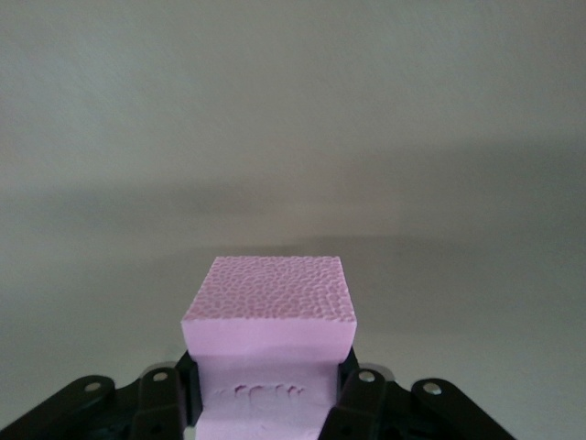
Can you tell how far the spot at pixel column 451, row 164 is from the camera, in inches?

8.6 inches.

What depth does the camera see the spot at pixel column 409, row 239 at, in inches?

9.1 inches.

Depth of the spot at pixel column 474, row 250 from the viewer, in inches?

9.2 inches.

Does the spot at pixel column 9, row 145 lie farther from the camera than the spot at pixel column 200, row 317?

Yes.

How far do you reckon the spot at pixel column 420, row 236 is from the spot at pixel column 9, row 145, in inches?

10.5 inches.

